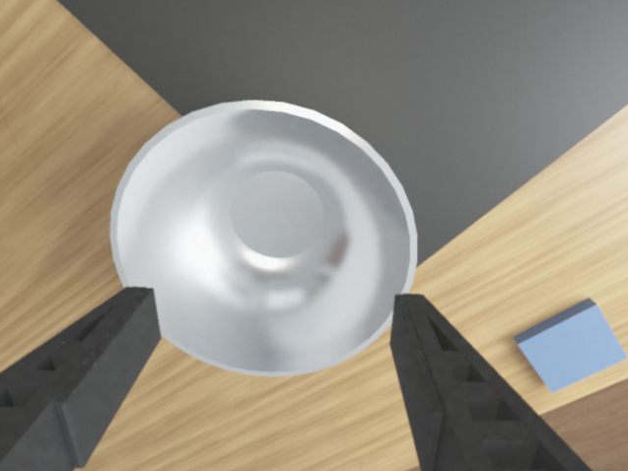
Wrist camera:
The real-world distance between the bowl @ x=264, y=237 and the tile @ x=571, y=345 is approximately 204 mm.
The straight-line distance between the surface at x=343, y=30 and the surface at x=382, y=445 is 286 mm.
The camera is separated from the surface at x=228, y=95 by 202 mm.
From where the picture was taken, the surface at x=343, y=30 is about 188 mm away.
